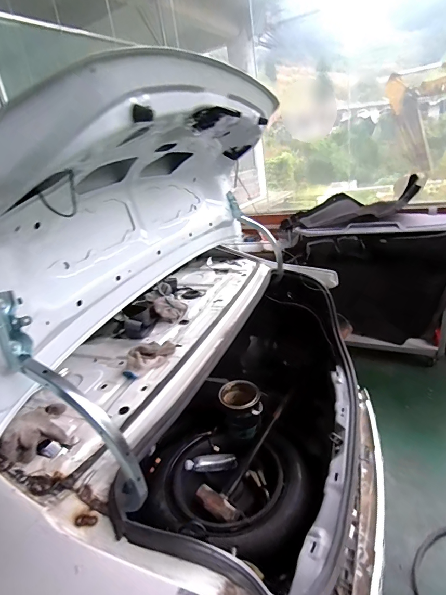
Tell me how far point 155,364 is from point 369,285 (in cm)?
206.6

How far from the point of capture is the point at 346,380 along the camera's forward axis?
128.1 centimetres

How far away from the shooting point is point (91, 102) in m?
0.436

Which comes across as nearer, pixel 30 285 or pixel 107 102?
pixel 107 102

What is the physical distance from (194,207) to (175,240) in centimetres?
20.0

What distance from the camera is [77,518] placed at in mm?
563

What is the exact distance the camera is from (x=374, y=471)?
1162 mm

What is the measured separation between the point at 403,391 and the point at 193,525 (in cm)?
175.5

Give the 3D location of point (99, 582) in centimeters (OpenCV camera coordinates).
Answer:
(-17.1, 39.2, 48.0)

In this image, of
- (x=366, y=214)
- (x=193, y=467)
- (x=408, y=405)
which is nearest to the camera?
(x=193, y=467)

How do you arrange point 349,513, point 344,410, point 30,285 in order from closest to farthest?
point 30,285, point 349,513, point 344,410

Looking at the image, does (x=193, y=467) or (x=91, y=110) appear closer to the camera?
(x=91, y=110)

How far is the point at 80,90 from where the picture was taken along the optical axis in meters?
0.411

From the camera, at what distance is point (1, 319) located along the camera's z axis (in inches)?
21.65

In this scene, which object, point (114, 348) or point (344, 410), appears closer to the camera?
point (114, 348)

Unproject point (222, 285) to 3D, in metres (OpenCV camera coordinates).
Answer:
(-0.001, -0.045, 1.337)

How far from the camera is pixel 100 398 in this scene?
78.8 centimetres

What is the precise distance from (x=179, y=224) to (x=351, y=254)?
1.704m

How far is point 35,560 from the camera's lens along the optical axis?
1.660ft

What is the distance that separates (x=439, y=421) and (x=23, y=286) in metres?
2.250

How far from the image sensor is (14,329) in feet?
1.839

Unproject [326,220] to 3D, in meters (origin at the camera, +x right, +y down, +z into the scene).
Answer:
(0.771, -0.577, 2.603)

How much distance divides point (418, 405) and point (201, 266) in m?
1.636
